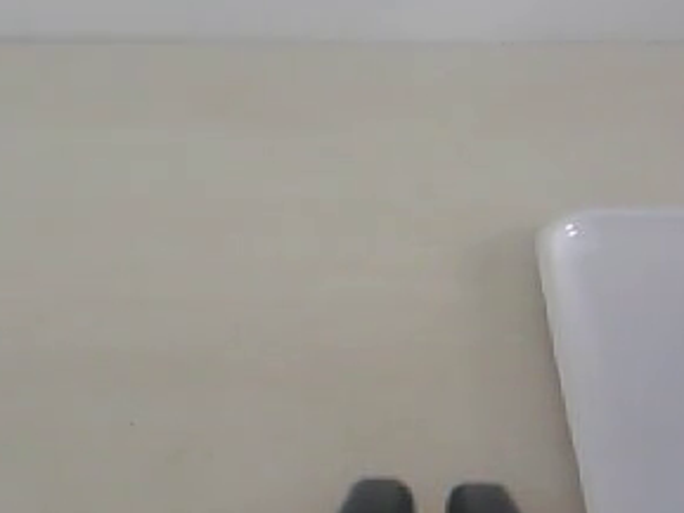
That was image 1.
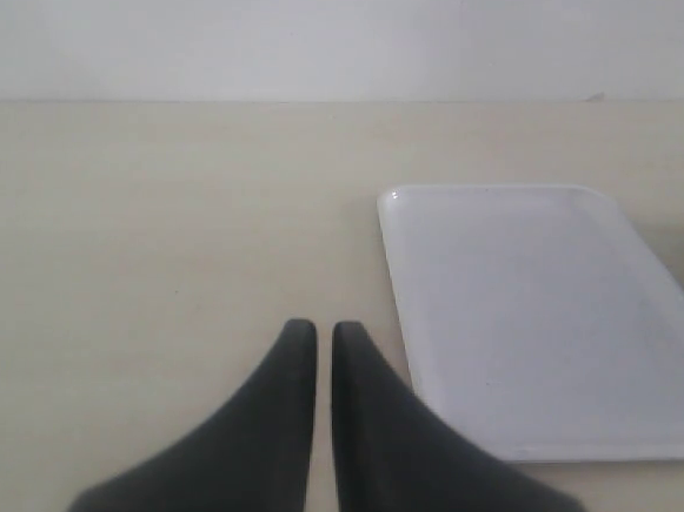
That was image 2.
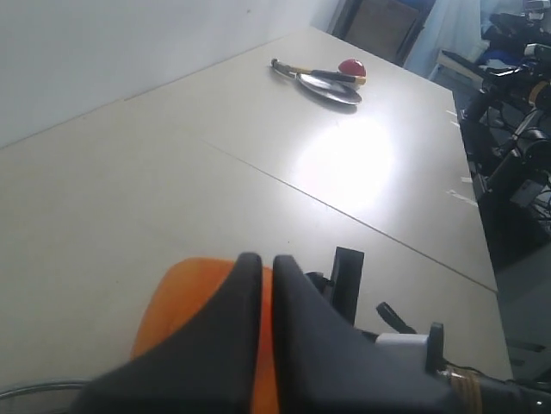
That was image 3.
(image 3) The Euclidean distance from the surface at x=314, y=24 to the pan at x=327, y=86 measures seven hundred eighty-one millimetres.
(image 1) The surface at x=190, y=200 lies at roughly five hundred twenty-five millimetres from the camera.
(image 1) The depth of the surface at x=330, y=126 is five hundred eighty-two millimetres.
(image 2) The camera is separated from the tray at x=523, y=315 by three hundred eighty-eight millimetres.
